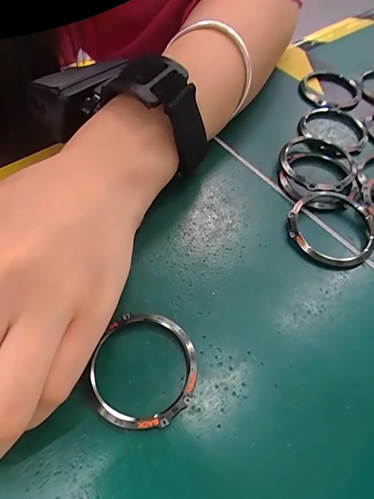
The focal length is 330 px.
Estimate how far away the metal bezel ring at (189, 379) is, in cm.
14.2
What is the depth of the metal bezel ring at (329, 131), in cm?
23.5
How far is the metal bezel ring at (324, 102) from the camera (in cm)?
26.1
